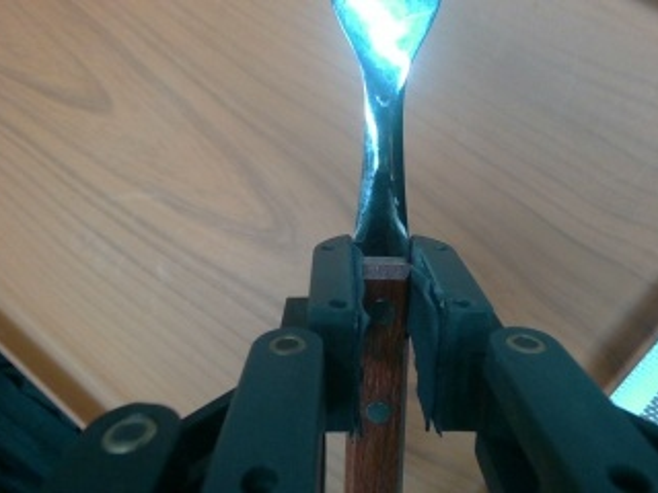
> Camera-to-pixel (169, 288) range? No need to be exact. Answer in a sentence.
Pixel (169, 288) is at a depth of 199 mm.
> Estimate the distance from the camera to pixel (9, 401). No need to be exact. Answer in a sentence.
Pixel (9, 401) lies at roughly 297 mm from the camera.
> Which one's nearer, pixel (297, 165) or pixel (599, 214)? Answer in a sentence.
For pixel (297, 165) versus pixel (599, 214), closer to the camera is pixel (599, 214).
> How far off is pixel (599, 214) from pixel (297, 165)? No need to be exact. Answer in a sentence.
As the crow flies, pixel (297, 165) to pixel (599, 214) is 114 mm.
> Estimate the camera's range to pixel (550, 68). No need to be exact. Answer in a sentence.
Relative to the camera, pixel (550, 68) sits at a depth of 157 mm.
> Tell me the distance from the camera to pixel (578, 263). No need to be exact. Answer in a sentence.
The camera depth at pixel (578, 263) is 155 mm.
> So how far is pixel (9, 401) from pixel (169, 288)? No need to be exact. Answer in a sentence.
The estimated distance from pixel (169, 288) to pixel (9, 401) is 189 mm.
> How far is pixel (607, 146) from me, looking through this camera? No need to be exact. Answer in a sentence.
The range from the camera to pixel (607, 146) is 152 mm.
